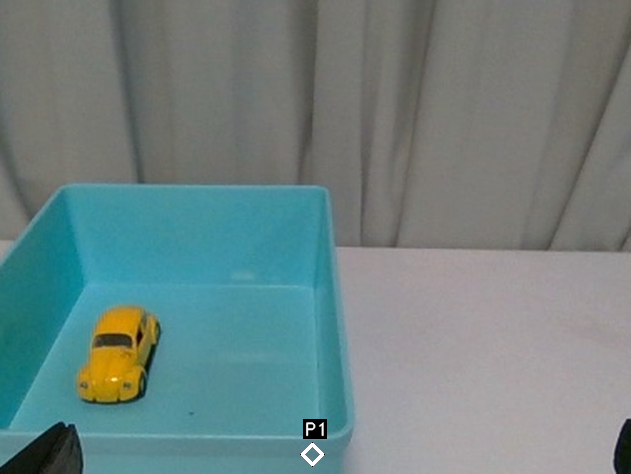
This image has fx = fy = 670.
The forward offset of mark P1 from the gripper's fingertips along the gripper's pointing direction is 154 mm.
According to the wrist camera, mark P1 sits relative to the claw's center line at 154 mm down.
